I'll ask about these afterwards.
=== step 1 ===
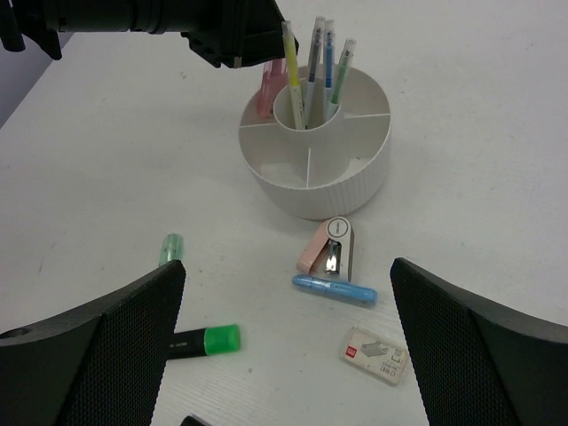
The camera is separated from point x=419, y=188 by fifteen inches.
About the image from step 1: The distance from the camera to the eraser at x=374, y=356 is twelve inches.
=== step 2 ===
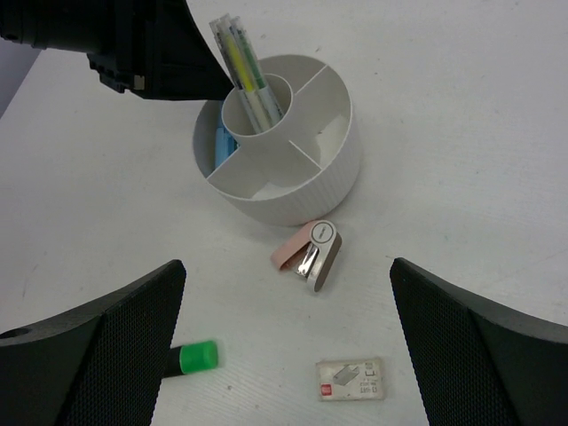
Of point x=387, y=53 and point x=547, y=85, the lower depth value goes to point x=547, y=85.
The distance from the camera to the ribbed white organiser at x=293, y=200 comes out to eleven inches.
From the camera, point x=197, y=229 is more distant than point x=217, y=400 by three inches.
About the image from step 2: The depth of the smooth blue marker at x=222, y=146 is thirteen inches.
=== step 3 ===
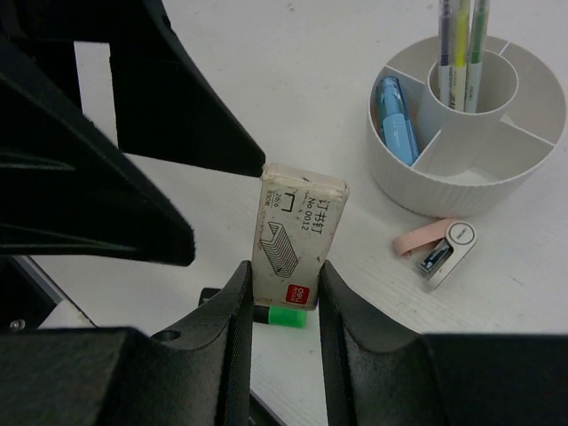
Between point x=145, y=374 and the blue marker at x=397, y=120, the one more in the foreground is point x=145, y=374.
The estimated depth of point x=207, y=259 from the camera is fourteen inches.
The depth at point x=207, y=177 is sixteen inches.
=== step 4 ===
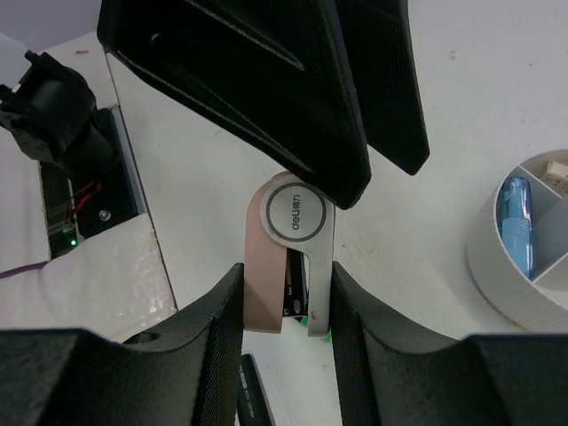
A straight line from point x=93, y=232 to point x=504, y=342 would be eighteen inches long.
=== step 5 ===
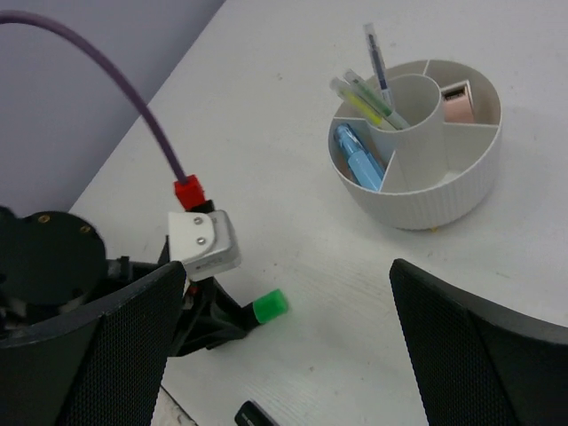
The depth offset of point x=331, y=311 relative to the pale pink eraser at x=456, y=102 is two inches.
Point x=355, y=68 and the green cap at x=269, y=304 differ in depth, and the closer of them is the green cap at x=269, y=304.
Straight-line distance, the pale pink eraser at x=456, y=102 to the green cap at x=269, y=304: ten inches.
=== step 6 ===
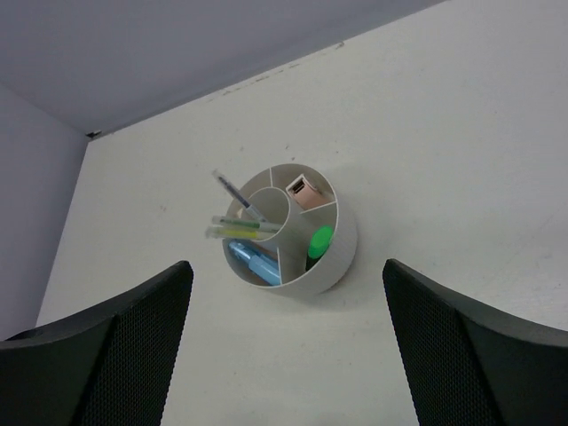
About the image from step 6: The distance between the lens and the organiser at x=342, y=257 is fifteen inches.
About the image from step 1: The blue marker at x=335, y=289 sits thirteen inches from the camera.
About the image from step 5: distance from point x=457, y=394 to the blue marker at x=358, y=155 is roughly ten inches
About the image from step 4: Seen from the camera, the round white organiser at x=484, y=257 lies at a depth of eleven inches.
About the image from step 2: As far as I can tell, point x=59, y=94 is twenty-three inches from the camera.
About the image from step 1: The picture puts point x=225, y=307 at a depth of fifteen inches.
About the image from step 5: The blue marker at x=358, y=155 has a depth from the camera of thirteen inches.
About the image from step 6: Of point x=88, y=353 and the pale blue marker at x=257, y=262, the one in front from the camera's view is point x=88, y=353.
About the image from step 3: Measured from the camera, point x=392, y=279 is thirteen inches away.
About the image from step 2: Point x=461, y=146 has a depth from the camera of thirteen inches.
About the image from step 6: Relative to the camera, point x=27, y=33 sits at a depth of twenty-five inches.
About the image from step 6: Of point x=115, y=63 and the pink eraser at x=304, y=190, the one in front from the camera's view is the pink eraser at x=304, y=190.
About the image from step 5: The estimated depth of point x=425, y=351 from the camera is four inches.
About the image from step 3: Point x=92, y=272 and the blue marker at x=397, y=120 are fourteen inches apart.
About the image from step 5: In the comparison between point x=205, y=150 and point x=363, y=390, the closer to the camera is point x=363, y=390.
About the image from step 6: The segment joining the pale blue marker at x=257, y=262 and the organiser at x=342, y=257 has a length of four inches.
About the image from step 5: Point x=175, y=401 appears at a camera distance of fifteen inches.
